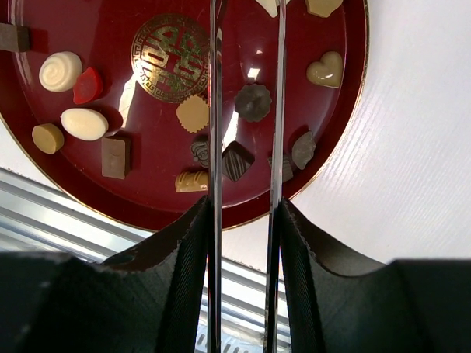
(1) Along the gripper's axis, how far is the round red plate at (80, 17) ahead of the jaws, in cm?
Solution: 16.6 centimetres
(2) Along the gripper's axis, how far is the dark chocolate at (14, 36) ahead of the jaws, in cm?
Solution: 14.7 centimetres
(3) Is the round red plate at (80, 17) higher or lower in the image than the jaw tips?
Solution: Higher
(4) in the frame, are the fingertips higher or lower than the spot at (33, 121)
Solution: Lower
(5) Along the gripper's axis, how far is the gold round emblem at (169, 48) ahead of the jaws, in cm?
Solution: 15.0 centimetres
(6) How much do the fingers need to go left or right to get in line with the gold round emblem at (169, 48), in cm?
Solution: Left 6.3 centimetres
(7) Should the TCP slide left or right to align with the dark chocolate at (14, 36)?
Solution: Left
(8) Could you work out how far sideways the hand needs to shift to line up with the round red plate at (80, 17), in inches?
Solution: Left 5.3 inches
